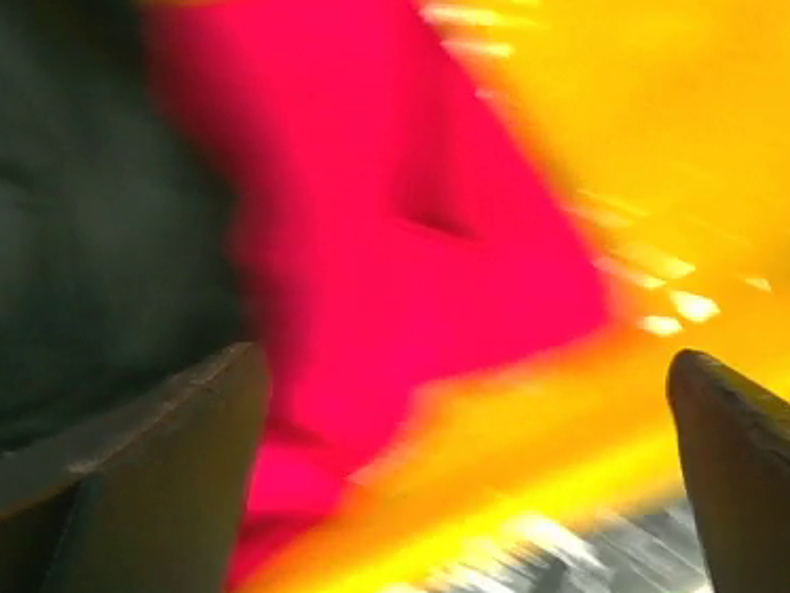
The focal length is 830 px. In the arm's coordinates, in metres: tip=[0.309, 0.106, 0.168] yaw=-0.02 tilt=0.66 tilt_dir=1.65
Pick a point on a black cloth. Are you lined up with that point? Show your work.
Black cloth: pixel (13, 260)
Where the gripper would land if lowered vertically: (503, 245)
Offset right in the image ≈ -0.138 m
Offset up in the image ≈ 0.002 m
Image right, in the arm's axes = (cos(yaw), sin(yaw)) = (cos(-0.02), sin(-0.02)) = (1.000, -0.020)
Image up, in the arm's axes = (-sin(yaw), cos(yaw)) = (0.020, 1.000)
Move = offset right × image right + offset up × image up = -0.138 × (1.000, -0.020) + 0.002 × (0.020, 1.000) = (-0.138, 0.005) m
Goal = tip + move = (0.309, 0.106) + (-0.138, 0.005) = (0.171, 0.111) m
Length of the move = √((-0.138)² + 0.005²) = 0.138 m
Lined up (within 0.02 m)? 0.138 ≥ 0.02, so no
